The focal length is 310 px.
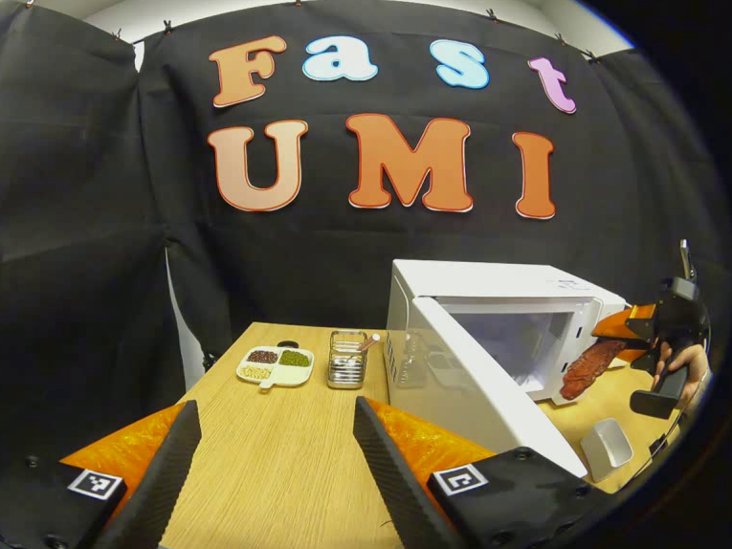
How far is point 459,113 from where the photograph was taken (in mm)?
796

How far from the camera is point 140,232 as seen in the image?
2.435ft

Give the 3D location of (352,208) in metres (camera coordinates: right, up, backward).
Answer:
(-0.032, 0.211, -0.859)

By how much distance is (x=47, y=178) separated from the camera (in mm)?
384

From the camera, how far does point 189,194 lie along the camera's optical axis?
0.873 meters

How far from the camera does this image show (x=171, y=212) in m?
0.853

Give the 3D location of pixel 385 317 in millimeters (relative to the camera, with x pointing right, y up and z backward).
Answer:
(63, -149, -953)

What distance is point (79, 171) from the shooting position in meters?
0.489

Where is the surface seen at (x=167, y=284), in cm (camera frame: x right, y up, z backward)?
(-66.9, -4.0, -88.6)

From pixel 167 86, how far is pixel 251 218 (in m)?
0.665

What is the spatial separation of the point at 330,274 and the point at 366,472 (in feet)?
2.150

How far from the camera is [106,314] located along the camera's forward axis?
595 millimetres

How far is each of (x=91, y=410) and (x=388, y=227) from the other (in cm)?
103.8

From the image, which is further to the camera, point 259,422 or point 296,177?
point 296,177

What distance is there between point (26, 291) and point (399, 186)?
995 mm

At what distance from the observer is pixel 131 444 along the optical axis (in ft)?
0.241

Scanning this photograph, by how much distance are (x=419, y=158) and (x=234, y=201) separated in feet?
1.895

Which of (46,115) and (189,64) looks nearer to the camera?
(46,115)

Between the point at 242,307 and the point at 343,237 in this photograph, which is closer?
the point at 343,237

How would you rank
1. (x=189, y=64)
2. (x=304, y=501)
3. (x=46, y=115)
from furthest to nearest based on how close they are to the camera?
1. (x=189, y=64)
2. (x=46, y=115)
3. (x=304, y=501)

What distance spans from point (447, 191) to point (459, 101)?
339 millimetres

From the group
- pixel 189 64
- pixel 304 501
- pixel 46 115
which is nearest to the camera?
pixel 304 501

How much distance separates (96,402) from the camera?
1.698 feet
